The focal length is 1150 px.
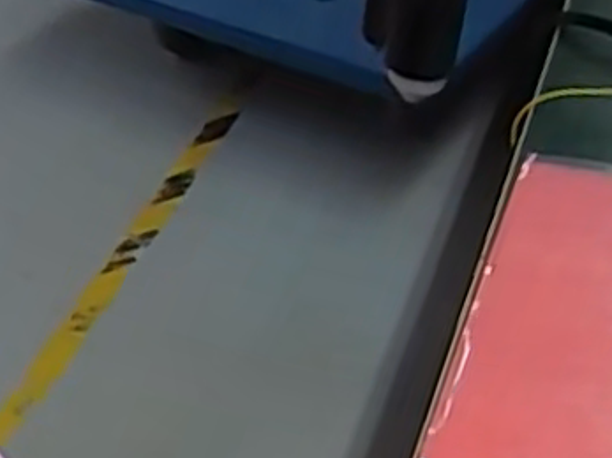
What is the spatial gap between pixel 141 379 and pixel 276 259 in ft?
1.014

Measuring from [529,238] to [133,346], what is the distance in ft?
3.740

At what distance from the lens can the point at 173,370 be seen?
1.483m

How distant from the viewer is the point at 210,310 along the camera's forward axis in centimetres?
158.7

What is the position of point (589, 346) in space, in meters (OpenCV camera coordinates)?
(0.099, 0.041, 0.394)

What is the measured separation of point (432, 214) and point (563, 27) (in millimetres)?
1021

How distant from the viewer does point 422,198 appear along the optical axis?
1.658 m

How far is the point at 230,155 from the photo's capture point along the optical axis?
6.196 ft

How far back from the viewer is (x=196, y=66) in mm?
2028

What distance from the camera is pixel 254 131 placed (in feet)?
6.394

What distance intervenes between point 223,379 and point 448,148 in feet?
1.820

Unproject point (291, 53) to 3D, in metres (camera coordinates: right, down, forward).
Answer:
(-0.022, -0.274, 1.816)

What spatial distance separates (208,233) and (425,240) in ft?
1.149

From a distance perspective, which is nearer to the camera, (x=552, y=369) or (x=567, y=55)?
(x=552, y=369)

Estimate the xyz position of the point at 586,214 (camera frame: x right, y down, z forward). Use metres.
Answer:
(0.109, -0.006, 0.445)

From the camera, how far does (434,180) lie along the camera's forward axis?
1.686m

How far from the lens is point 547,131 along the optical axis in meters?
0.520

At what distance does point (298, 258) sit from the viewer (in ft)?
5.482

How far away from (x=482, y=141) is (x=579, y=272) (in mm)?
1284

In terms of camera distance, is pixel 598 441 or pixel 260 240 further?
pixel 260 240

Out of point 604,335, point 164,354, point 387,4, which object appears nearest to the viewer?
point 604,335

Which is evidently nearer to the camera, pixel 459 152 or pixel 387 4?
pixel 387 4

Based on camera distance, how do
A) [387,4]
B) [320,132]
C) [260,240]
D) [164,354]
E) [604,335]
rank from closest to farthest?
[604,335]
[387,4]
[164,354]
[260,240]
[320,132]
